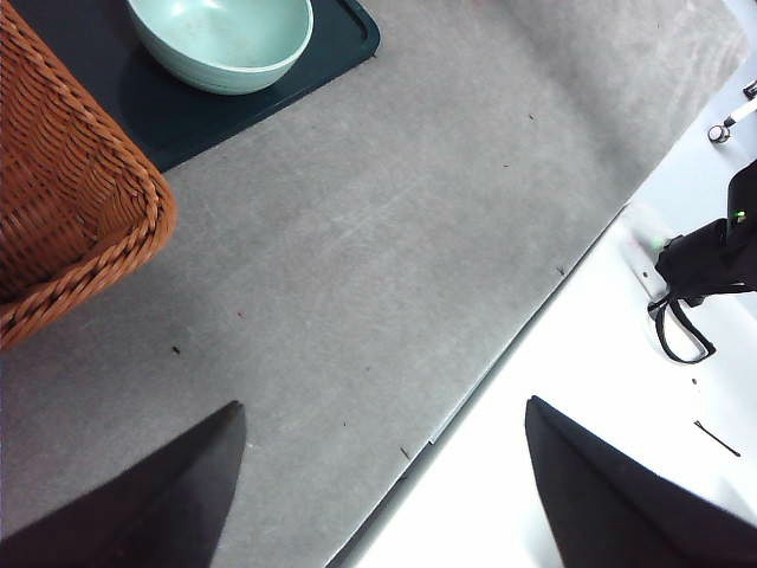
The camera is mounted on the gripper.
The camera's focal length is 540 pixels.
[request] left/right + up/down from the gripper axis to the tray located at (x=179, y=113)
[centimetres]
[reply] 14.4 centimetres left; 5.2 centimetres up.
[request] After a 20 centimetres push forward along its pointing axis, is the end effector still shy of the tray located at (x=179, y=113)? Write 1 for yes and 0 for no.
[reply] 1
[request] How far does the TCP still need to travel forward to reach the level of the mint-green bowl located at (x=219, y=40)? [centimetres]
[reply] 33.7 centimetres.
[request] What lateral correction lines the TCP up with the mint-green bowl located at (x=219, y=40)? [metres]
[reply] 0.127 metres left.
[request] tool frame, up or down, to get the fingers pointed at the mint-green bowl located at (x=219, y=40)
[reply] Up.
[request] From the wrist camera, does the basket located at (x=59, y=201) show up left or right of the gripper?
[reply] Left.
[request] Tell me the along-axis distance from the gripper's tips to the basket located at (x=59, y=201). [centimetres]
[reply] 20.2 centimetres.
